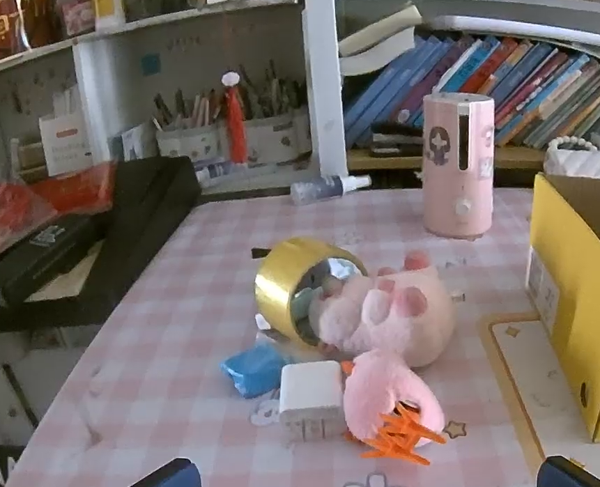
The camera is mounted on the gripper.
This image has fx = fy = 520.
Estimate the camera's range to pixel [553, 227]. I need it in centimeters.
That's 38.6 cm.
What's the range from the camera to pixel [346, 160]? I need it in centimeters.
80.1 cm.
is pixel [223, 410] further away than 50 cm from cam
No.
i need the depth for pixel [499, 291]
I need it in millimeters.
474 mm from the camera.
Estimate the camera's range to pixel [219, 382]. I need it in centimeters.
Roughly 39.8 cm.
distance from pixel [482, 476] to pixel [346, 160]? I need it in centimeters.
The distance is about 59.0 cm.
